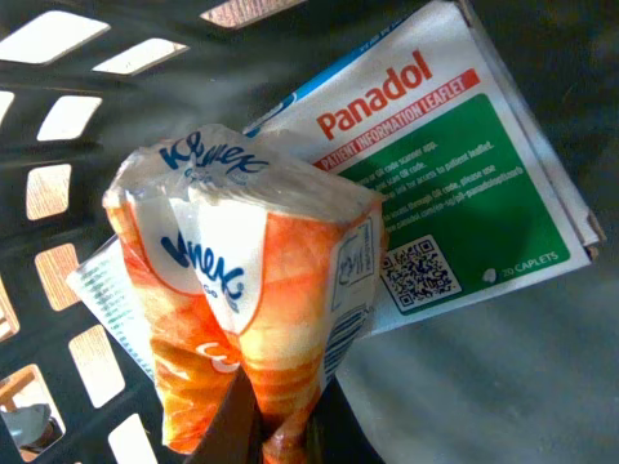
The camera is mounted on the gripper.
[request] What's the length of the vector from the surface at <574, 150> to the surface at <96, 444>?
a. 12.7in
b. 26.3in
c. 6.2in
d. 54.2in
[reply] c
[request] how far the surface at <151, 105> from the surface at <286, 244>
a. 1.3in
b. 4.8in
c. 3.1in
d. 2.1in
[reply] c
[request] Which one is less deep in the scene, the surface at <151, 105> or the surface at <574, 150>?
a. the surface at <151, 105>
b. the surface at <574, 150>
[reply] b
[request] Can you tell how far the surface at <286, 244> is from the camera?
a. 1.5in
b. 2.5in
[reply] b
